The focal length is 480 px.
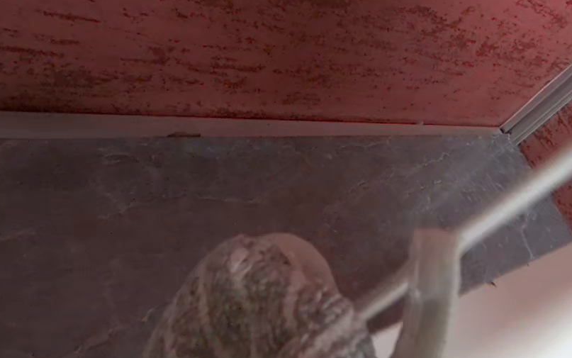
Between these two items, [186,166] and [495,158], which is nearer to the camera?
[186,166]

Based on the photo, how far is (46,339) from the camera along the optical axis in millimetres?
272

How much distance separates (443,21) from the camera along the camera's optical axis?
465mm

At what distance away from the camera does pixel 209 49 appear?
0.379 metres

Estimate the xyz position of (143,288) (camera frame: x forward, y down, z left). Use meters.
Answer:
(0.311, 0.063, 0.086)

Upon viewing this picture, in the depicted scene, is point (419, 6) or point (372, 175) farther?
point (372, 175)

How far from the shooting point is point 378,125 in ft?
1.820

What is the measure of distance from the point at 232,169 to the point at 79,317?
15.5 cm

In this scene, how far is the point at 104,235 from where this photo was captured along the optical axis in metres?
0.318

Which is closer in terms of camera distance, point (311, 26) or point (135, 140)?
point (135, 140)

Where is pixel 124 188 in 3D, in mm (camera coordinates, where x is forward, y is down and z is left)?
(341, 5, 107)

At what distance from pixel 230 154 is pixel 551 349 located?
278 mm

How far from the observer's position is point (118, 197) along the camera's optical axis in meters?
0.335

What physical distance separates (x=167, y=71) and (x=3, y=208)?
14.5 cm

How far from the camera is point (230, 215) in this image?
14.64 inches

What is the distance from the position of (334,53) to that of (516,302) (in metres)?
0.296

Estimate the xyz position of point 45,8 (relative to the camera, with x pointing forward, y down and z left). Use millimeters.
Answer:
(302, -96, 142)

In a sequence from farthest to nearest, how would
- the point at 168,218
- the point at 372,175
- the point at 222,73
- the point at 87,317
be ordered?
1. the point at 372,175
2. the point at 222,73
3. the point at 168,218
4. the point at 87,317

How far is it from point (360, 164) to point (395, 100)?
0.121 m

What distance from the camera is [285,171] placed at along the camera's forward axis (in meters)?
0.426

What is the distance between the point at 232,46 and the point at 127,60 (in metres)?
0.078

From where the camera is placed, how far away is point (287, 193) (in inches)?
16.34

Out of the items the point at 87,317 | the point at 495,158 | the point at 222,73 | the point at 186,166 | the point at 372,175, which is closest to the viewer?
the point at 87,317
